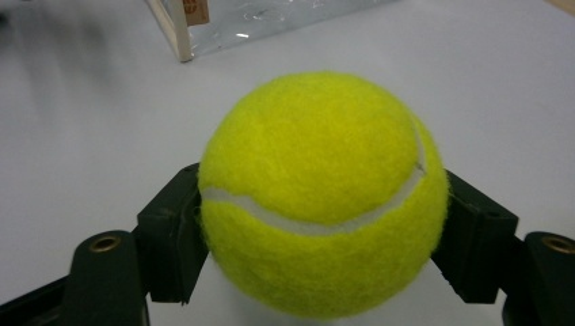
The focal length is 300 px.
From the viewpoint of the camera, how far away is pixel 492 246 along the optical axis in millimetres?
69

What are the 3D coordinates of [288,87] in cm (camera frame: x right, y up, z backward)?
(0.0, 1.8, -7.0)

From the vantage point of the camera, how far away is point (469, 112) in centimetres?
22.0

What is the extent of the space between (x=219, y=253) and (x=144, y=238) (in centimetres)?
1.7

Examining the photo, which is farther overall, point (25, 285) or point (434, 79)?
point (434, 79)

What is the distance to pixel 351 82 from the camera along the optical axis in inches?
2.75

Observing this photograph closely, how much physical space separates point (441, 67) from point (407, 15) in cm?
7.4

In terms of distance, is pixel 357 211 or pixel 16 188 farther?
pixel 16 188

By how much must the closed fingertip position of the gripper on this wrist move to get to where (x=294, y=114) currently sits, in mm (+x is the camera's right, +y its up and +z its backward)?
(-7, 17, 48)

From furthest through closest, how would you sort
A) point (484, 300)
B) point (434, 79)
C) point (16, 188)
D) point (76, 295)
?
point (434, 79) > point (16, 188) > point (484, 300) > point (76, 295)

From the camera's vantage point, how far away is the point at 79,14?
0.269 m

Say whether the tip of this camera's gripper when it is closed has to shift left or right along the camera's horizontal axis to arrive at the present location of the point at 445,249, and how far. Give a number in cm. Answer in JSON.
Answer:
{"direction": "right", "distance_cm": 3.5}

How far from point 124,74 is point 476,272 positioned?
25.5 centimetres

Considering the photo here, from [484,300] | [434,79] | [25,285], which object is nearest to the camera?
[484,300]

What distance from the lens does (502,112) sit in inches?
8.68

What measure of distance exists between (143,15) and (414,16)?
0.840ft

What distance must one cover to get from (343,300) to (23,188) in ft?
0.676

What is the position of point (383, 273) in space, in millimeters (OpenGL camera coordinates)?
(20, -23, -61)

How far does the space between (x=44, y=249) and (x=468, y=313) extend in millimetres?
225

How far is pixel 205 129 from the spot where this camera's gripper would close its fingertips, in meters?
0.116

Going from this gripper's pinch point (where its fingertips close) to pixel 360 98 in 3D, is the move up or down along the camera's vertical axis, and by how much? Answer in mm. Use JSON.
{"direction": "up", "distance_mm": 21}

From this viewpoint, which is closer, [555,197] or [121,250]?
[121,250]

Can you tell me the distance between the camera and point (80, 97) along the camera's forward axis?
0.709 ft

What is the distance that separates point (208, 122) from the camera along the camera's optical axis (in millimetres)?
207

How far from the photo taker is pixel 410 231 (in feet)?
0.202

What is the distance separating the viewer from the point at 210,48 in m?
0.250

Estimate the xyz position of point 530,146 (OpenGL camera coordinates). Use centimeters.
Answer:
(17.1, 1.2, -20.4)
